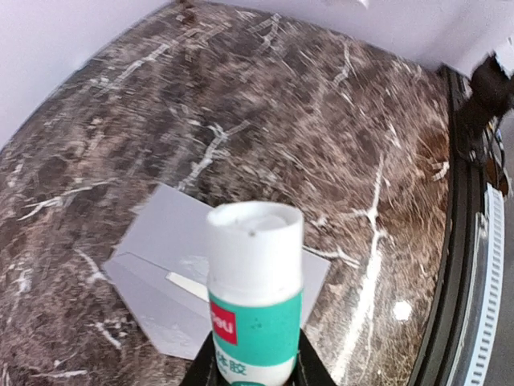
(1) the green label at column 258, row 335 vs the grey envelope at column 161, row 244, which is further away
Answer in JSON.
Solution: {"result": "grey envelope"}
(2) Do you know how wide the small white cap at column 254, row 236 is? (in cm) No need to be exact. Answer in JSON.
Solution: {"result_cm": 2}
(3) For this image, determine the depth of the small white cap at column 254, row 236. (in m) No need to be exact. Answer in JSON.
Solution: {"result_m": 0.05}
